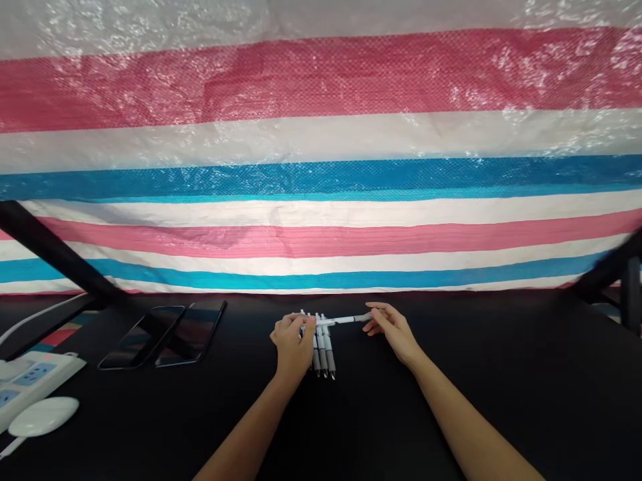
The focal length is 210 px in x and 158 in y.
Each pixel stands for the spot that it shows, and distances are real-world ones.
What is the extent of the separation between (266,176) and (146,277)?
43.9 centimetres

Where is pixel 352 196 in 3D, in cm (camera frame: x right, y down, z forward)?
(4.4, -8.1, 28.9)

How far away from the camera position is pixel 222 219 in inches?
14.09

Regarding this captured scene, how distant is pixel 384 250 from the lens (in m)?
0.353

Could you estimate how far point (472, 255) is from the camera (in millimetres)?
354

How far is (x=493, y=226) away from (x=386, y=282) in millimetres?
226

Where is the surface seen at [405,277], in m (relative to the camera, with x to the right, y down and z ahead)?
(0.168, 0.096, 0.406)

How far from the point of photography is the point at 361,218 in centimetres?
31.4

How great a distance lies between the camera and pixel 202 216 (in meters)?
0.359

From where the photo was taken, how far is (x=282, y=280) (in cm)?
43.0

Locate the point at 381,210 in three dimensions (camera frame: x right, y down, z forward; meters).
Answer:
(0.090, -0.059, 0.301)

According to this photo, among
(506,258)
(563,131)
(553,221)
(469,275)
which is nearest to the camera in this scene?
(563,131)

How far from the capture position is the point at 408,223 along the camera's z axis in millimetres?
316

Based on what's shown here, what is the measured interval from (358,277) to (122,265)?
1.673 feet

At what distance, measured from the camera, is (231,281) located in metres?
0.450

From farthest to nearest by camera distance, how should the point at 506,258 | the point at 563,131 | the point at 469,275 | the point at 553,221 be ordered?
the point at 469,275 → the point at 506,258 → the point at 553,221 → the point at 563,131

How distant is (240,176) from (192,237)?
17.5 cm

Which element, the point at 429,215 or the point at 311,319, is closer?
the point at 429,215

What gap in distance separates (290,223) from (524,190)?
1.091ft

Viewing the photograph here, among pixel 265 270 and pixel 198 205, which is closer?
pixel 198 205

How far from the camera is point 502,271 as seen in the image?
0.408 metres

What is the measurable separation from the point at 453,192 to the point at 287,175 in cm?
22.0
